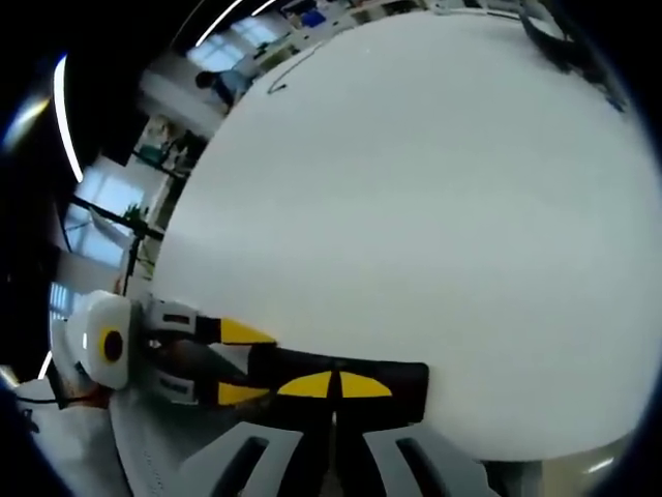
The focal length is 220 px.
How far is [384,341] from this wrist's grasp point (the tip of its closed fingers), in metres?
0.03

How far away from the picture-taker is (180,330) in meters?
0.13

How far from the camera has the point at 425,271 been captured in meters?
0.14

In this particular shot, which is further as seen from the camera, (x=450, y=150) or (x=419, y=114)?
(x=419, y=114)

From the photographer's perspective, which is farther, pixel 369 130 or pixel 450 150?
pixel 369 130

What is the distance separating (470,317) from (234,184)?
1.311 ft

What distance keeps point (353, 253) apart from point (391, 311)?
55 millimetres

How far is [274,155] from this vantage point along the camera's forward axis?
0.30m

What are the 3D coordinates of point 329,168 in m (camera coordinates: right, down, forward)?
(-0.004, -0.106, 0.218)

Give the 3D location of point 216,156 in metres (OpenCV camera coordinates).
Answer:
(-0.343, -0.326, 0.521)

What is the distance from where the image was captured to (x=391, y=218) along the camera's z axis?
6.33 inches

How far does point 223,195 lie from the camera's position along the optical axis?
36.5 cm

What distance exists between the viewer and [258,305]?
0.21 m

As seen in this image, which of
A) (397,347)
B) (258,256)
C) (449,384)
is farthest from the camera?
(258,256)

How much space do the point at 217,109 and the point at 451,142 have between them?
3.69 meters

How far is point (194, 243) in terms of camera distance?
0.38 m

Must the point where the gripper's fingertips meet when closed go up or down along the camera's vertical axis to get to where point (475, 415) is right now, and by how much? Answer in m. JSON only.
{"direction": "down", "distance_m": 0.034}

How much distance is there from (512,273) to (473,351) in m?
0.05

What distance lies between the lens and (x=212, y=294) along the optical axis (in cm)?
27.4

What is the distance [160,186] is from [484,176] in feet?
7.57

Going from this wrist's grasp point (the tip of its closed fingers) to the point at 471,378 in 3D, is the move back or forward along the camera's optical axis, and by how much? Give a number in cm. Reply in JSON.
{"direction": "back", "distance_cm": 2.9}

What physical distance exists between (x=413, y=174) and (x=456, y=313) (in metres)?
0.11

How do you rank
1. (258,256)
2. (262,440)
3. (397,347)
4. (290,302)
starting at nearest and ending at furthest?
(262,440) < (397,347) < (290,302) < (258,256)

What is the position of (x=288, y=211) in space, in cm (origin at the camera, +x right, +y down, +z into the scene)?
(-4.9, -6.1, 23.2)

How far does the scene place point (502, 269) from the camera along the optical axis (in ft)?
0.35

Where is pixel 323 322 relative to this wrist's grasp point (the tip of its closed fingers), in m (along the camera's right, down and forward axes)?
(-0.019, -0.012, 0.039)

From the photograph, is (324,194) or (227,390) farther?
(324,194)
